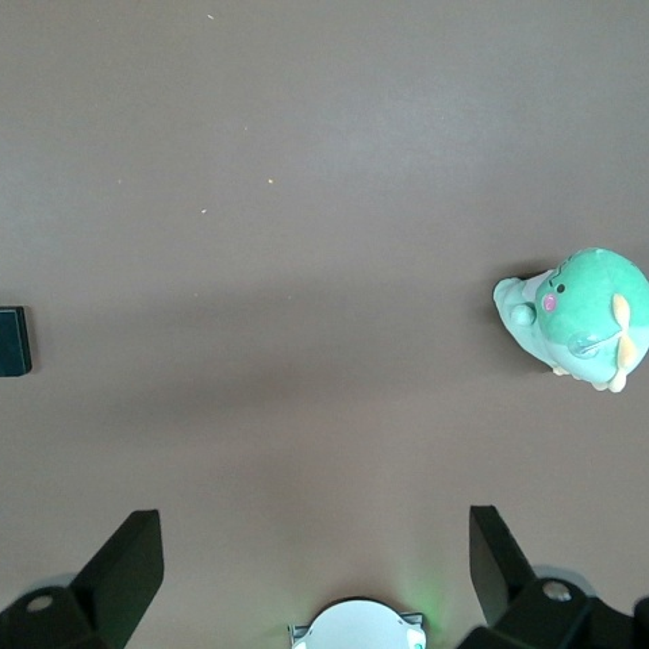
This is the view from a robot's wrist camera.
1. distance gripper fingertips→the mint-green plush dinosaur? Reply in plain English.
Around 0.371 m, I'd say.
